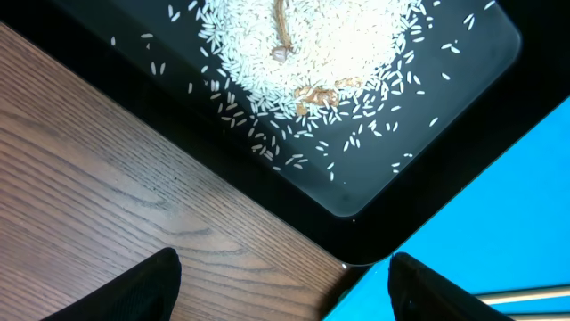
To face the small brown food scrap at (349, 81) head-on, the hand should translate 40 mm to the right and 38 mm up.
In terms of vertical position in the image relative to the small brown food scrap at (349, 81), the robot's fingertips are further down.
